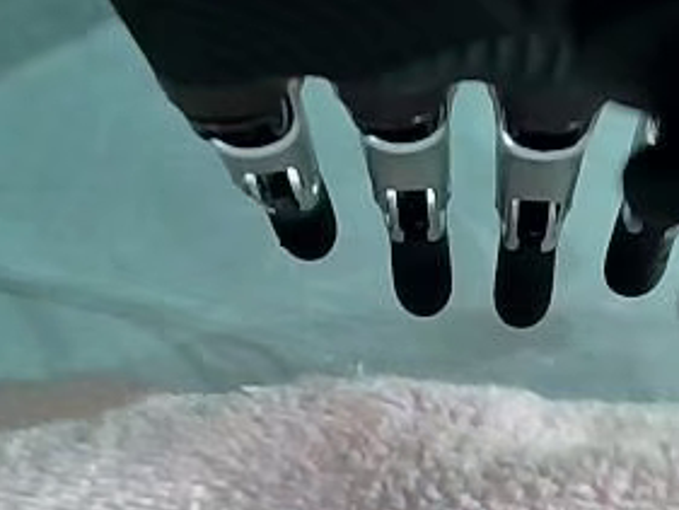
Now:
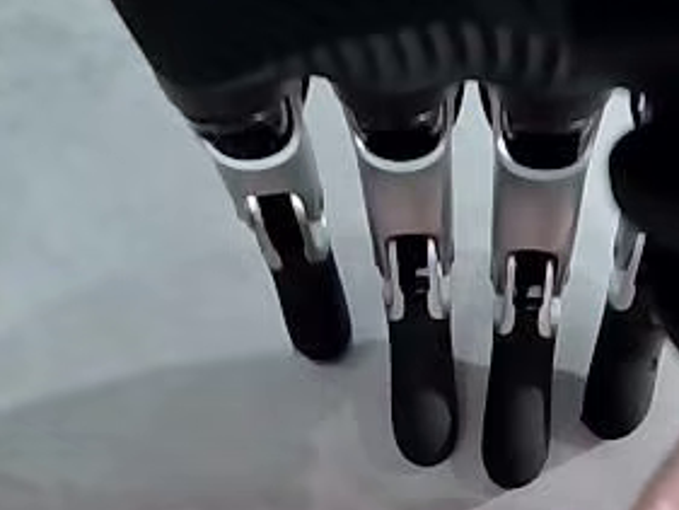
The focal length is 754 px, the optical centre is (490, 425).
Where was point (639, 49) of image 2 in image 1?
on the gripper
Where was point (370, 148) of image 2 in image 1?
on the gripper
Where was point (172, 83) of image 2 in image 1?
on the gripper
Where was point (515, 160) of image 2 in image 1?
on the gripper
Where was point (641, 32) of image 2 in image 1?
on the gripper
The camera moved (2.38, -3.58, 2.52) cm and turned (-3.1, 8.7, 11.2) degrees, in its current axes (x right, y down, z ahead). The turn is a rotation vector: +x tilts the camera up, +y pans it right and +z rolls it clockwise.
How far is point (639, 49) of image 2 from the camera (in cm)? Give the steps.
In image 1: it moves with the camera, so can't triangulate
Depth ≈ 6.3 cm
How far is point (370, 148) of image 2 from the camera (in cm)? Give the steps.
In image 1: it moves with the camera, so can't triangulate
Depth ≈ 13.5 cm
